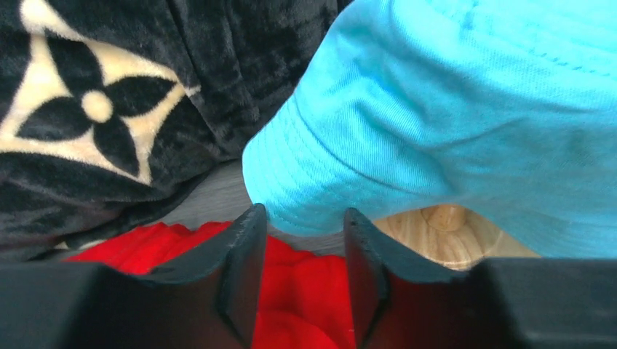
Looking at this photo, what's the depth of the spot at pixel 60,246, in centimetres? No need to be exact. 32 centimetres
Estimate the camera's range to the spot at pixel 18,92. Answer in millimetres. 199 millimetres
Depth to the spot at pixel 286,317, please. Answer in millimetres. 219 millimetres
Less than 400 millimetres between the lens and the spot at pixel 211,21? yes
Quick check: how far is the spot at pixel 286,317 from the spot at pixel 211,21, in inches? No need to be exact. 8 inches
